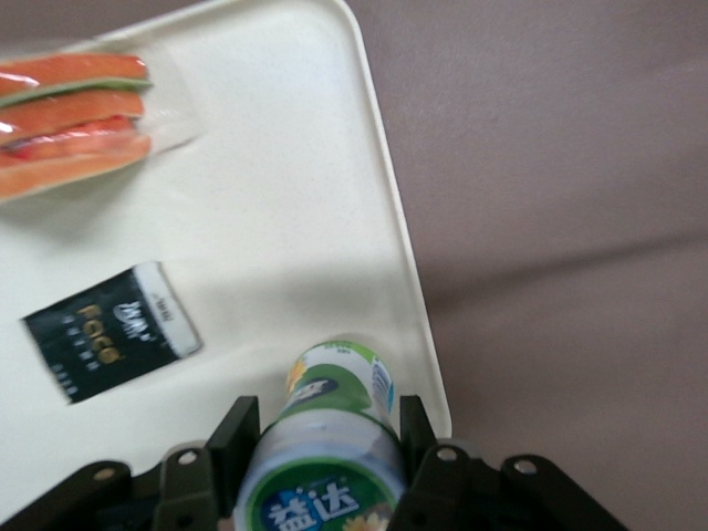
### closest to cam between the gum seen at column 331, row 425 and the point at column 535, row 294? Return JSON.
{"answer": "gum seen at column 331, row 425"}

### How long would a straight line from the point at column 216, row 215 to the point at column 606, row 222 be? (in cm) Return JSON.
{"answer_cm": 20.4}

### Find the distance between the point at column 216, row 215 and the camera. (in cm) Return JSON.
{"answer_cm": 23.0}

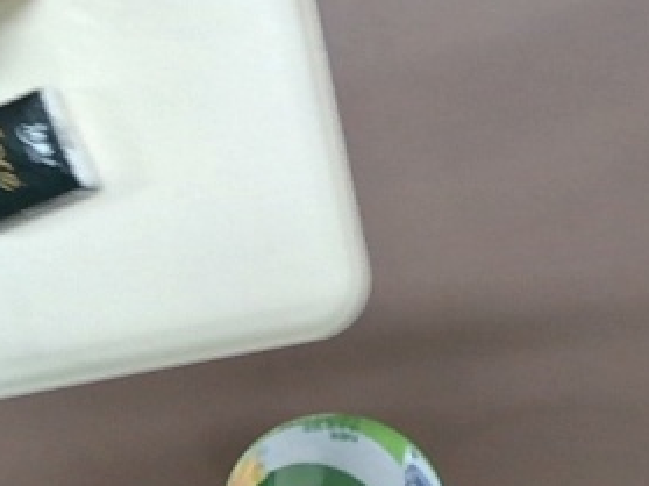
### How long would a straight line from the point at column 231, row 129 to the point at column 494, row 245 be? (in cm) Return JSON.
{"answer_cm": 14.9}

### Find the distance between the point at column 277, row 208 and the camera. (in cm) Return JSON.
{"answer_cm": 46.7}

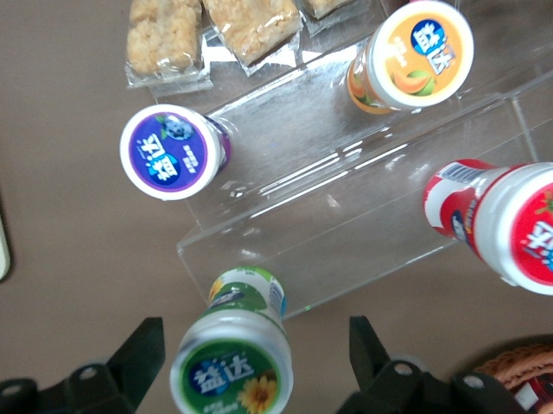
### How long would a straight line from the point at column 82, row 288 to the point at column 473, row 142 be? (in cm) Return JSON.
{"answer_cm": 41.8}

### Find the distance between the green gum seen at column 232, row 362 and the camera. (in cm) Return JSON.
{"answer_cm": 14.4}

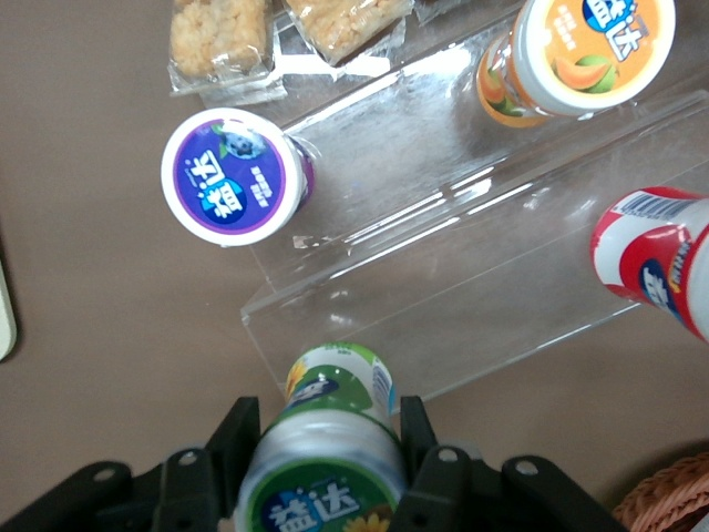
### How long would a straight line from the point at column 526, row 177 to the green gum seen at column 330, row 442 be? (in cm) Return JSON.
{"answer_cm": 14.1}

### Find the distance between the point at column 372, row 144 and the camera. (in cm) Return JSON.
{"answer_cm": 32.3}

